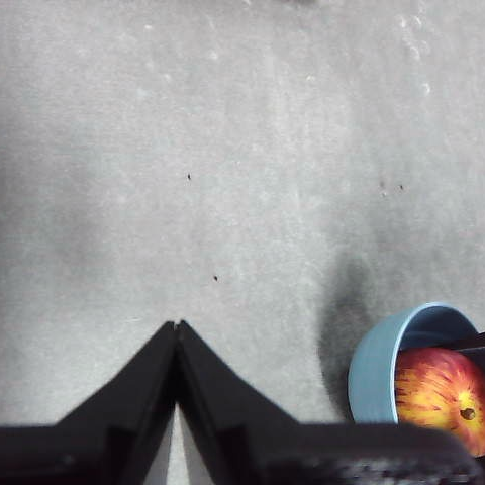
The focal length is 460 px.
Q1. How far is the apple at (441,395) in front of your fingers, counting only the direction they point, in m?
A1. Approx. 0.120 meters.

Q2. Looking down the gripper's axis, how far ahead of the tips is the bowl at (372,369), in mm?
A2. 134 millimeters ahead.

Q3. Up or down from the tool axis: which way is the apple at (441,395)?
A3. You'd move down.

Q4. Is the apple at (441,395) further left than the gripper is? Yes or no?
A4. No.

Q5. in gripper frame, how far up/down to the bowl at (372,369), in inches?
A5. The gripper should go 4.0 inches down.

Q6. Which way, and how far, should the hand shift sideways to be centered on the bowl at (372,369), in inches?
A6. Approximately 4.7 inches right.

